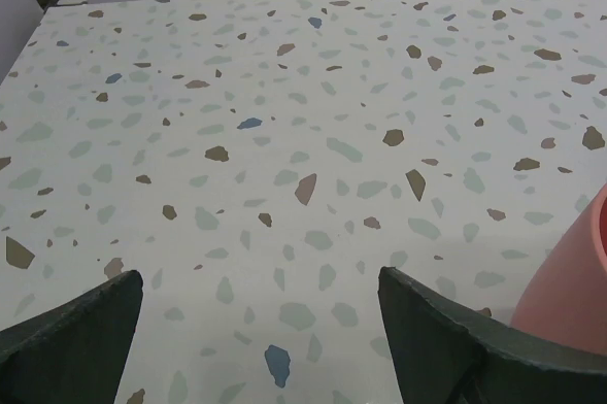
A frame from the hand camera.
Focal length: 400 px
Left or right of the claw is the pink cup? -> right
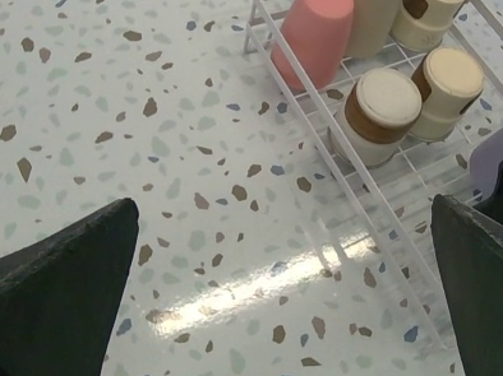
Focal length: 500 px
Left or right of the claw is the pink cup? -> right
